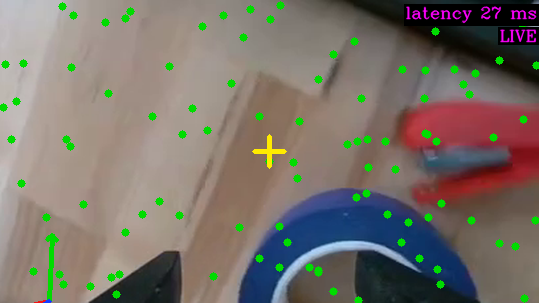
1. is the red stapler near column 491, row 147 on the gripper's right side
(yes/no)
yes
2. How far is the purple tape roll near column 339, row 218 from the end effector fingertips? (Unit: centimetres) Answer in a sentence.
Distance from the claw tips to the purple tape roll near column 339, row 218 is estimated at 2.1 centimetres.
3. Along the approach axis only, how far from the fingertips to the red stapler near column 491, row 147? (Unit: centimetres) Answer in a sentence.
The fingertips would come level with the red stapler near column 491, row 147 after a forward move of 0.8 centimetres.
